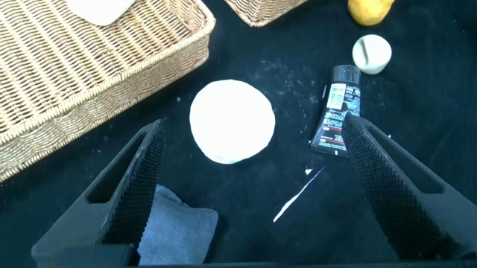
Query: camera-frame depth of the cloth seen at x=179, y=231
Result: I'd say 23.0 cm.
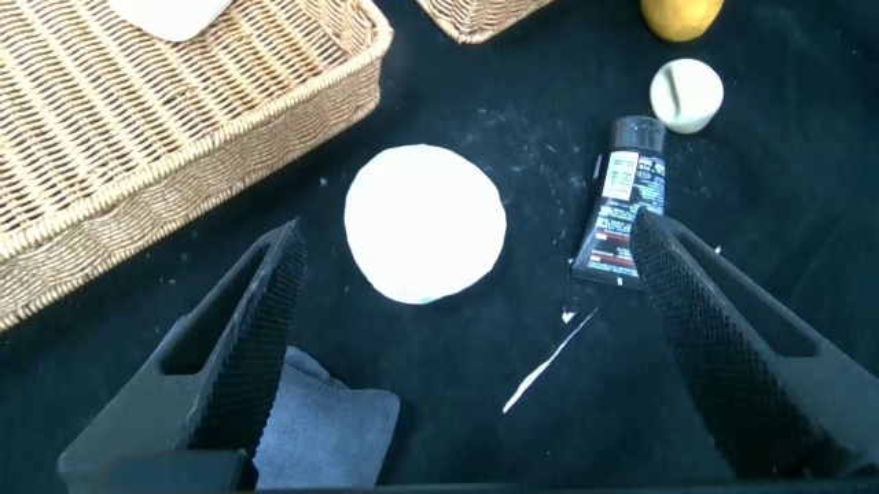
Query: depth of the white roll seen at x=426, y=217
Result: I'd say 28.3 cm.
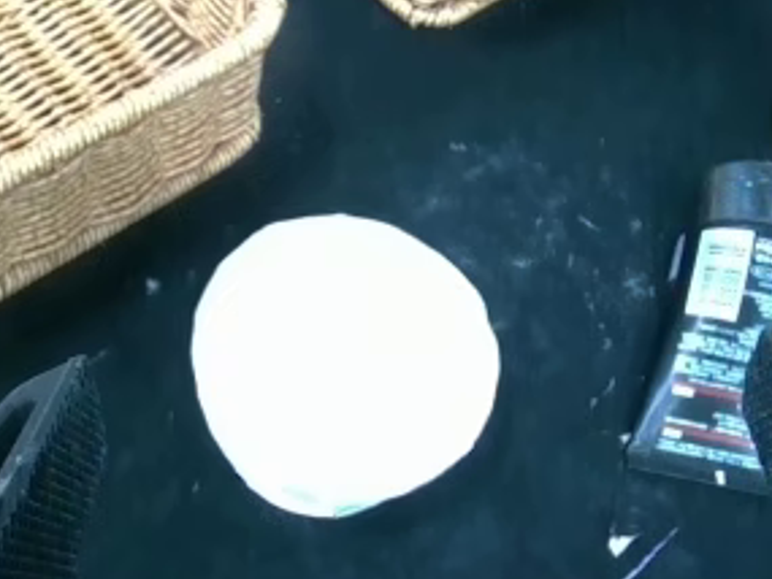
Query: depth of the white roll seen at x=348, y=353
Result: I'd say 29.4 cm.
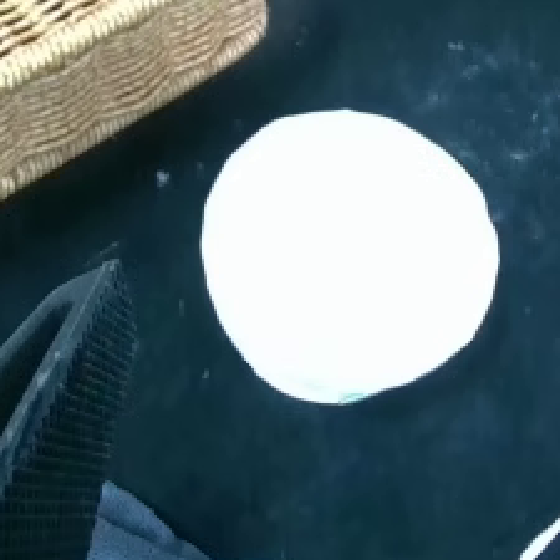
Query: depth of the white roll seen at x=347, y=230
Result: I'd say 27.8 cm.
